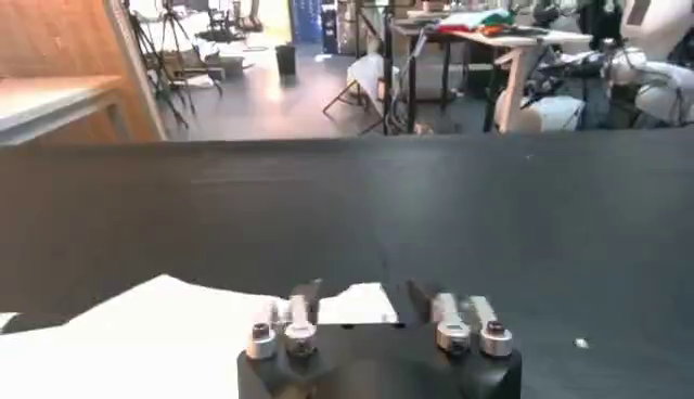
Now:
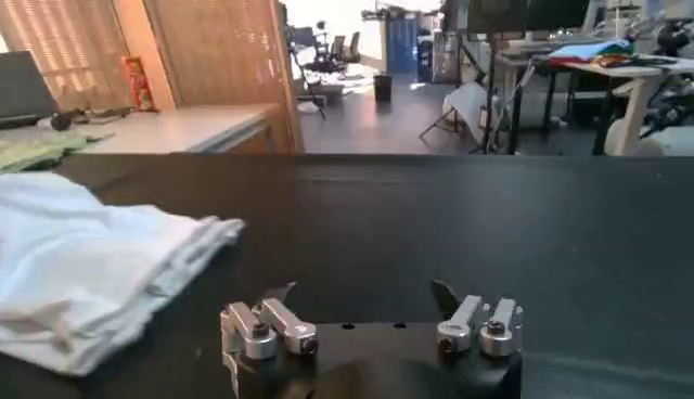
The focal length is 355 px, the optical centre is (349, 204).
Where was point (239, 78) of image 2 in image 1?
[71, 42]
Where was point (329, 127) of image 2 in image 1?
[227, 103]
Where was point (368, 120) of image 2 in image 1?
[271, 95]
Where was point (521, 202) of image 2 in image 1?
[361, 200]
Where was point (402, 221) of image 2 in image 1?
[187, 244]
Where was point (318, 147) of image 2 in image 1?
[214, 126]
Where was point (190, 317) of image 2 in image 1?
out of view
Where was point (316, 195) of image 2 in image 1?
[83, 207]
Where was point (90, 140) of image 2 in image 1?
out of view
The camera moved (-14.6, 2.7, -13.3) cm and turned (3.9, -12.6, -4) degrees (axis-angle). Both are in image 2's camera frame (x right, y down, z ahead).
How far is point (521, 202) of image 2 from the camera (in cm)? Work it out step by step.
In image 1: (361, 200)
Lens distortion: small
Without the rotation = (361, 200) rotated by (-3.9, 12.6, 4) degrees = (440, 228)
Shift in x = 440 − 521 = -81 px
Pixels from centre = 440 − 349 = 91 px
Depth = (focal length × move right − pixels from centre × move ahead) / shift = (355 × (-14.6) − 91 × (-13.3)) / (-81) = (-5183 − (-1210.3)) / (-81) = -3972.7 / (-81) = 49.0 cm
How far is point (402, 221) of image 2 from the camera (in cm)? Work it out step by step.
In image 1: (187, 244)
Lens distortion: small
Without the rotation = (187, 244) rotated by (-3.9, 12.6, 4) degrees = (270, 257)
Shift in x = 270 − 402 = -132 px
Pixels from centre = 270 − 349 = -79 px
Depth = (focal length × move right − pixels from centre × move ahead) / shift = (355 × (-14.6) − (-79) × (-13.3)) / (-132) = (-5183 − 1050.7) / (-132) = -6233.7 / (-132) = 47.2 cm
